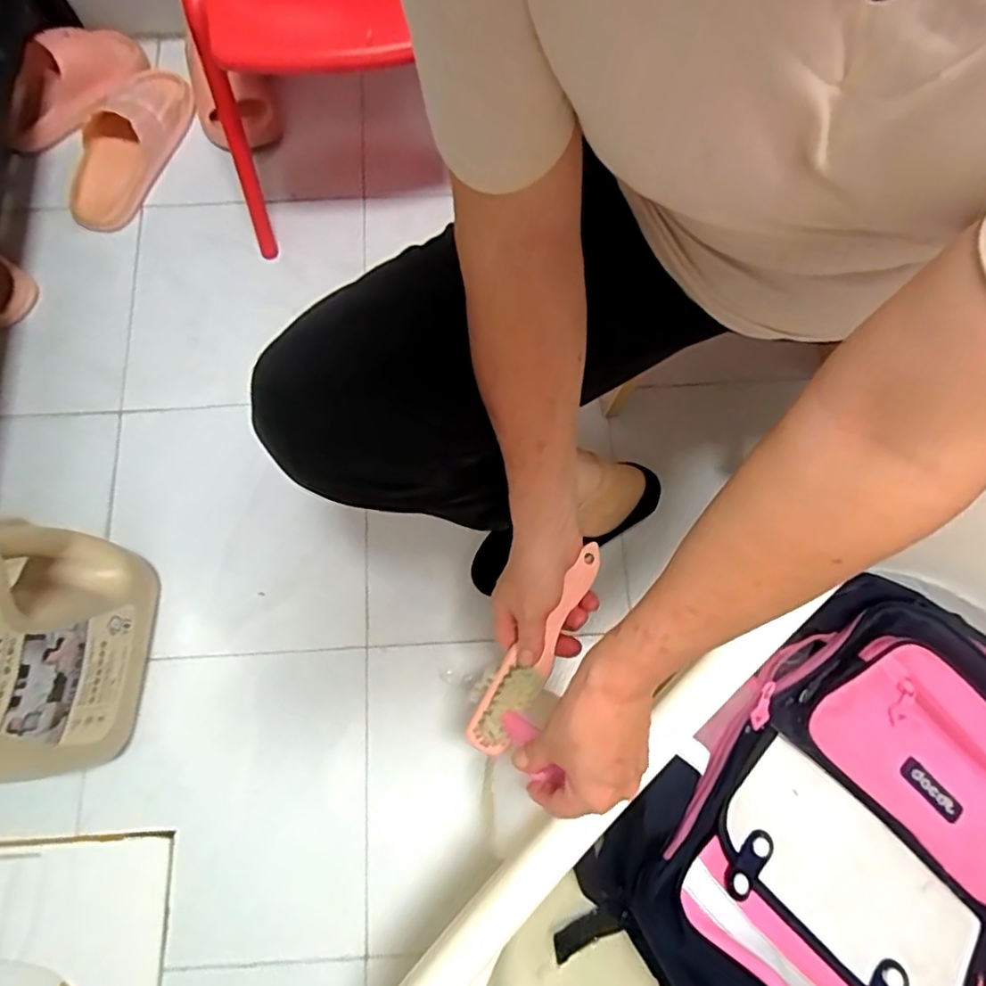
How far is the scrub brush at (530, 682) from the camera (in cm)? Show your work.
Opposite edges: (598, 545), (474, 746)
Actual span parallel to the image plane ~ 18.4 cm
Span in the image = sqrt((598 - 474)**2 + (746 - 545)**2) = 236 px
Focal length ~ 610 px
Depth = focal length * actual span / span in the image = 610 * 18.4 / 236 = 47.6 cm
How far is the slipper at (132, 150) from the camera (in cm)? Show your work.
Opposite edges: (172, 72), (77, 223)
Actual span parallel to the image plane ~ 24.5 cm
Span in the image = sqrt((172 - 77)**2 + (223 - 72)**2) = 178 px
Depth = focal length * actual span / span in the image = 610 * 24.5 / 178 = 84.0 cm
